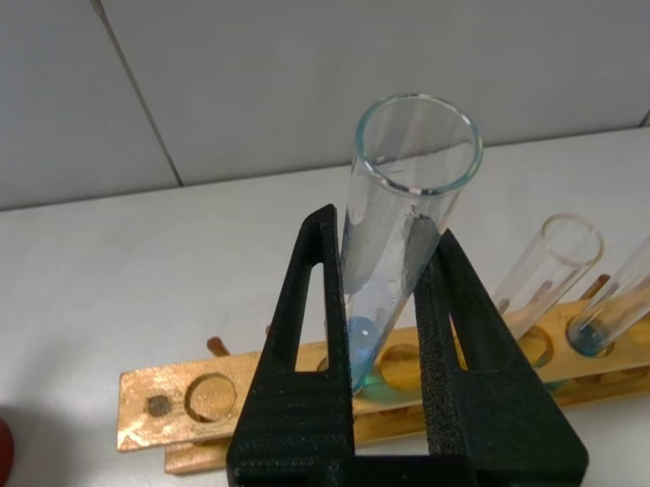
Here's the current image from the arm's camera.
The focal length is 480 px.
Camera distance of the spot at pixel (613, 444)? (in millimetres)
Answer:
~281 millimetres.
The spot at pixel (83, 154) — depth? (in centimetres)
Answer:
~36.6 centimetres.
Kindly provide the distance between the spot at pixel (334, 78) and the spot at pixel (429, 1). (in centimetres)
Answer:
~8.0 centimetres.
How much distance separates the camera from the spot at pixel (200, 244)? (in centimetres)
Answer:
~37.4 centimetres.
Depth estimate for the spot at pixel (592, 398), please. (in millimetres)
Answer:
~280 millimetres.
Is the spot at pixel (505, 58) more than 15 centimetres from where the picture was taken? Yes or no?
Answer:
Yes.
